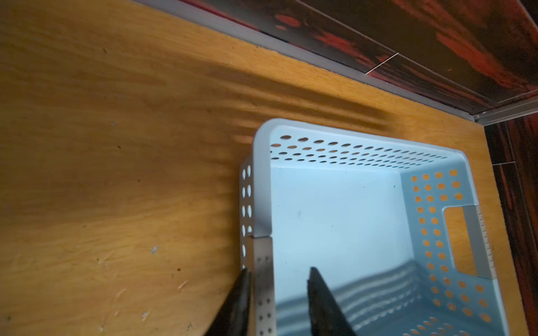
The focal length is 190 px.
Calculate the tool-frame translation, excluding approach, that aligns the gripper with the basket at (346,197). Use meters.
You'd move 0.096 m to the right and 0.055 m down.

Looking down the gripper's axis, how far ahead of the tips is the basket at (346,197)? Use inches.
5.6 in forward.

